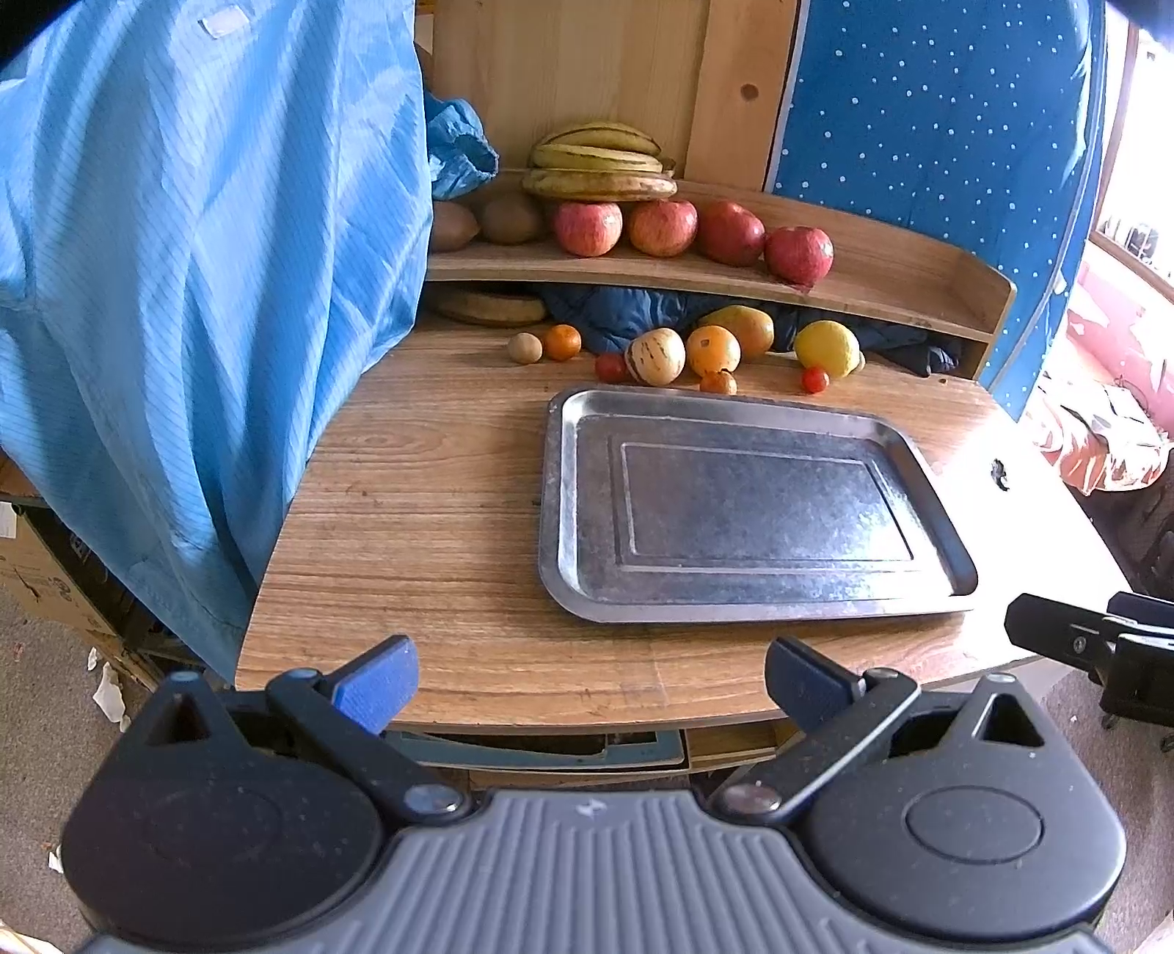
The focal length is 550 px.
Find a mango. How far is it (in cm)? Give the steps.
Pixel: (743, 327)
Opposite edges: (718, 309), (771, 346)
Size in pixels = sqrt((771 - 718)^2 + (346 - 309)^2) = 65 px
Actual size ≈ 5.8 cm
Depth = focal length * actual size / size in pixels = 550 * 5.8 / 65 = 49.1 cm
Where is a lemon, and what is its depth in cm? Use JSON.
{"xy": [828, 347], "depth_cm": 45.4}
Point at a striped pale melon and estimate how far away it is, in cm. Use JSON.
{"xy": [655, 357], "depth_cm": 41.3}
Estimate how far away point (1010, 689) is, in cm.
7.4
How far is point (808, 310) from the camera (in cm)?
48.9
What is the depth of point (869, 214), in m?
0.50
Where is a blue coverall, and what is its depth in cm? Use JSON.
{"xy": [199, 294], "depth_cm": 24.0}
